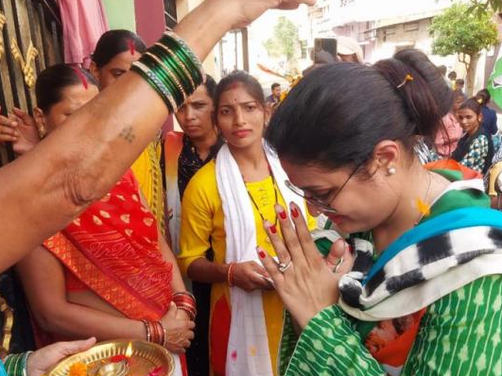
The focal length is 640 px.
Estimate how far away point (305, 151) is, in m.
0.852
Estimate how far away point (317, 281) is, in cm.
83.5
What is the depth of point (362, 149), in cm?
82.9
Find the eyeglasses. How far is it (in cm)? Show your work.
Location: (319, 201)
Opposite edges: (299, 196), (365, 162)
Apparent size = √((365 - 299)² + (196 - 162)²) = 74 px
Real size ≈ 10.4 cm
Depth = focal length · real size / apparent size = 640 · 10.4 / 74 = 89.9 cm
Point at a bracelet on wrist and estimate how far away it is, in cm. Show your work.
Location: (170, 70)
Opposite edges: (157, 42), (183, 103)
Apparent size = √((183 - 157)² + (103 - 42)²) = 66 px
Real size ≈ 7.1 cm
Depth = focal length · real size / apparent size = 640 · 7.1 / 66 = 68.8 cm
